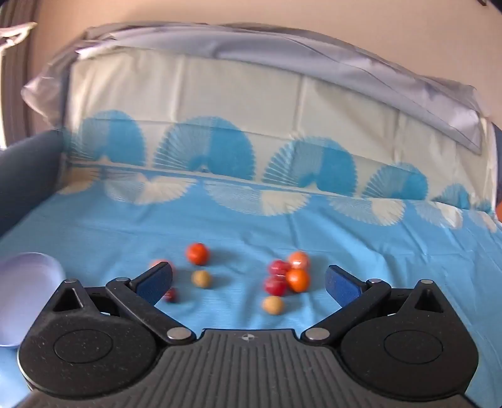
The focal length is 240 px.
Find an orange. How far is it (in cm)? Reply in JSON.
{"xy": [297, 278], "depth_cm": 31.5}
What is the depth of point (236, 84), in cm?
53.9
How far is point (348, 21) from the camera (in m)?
0.563
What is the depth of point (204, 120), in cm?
56.4
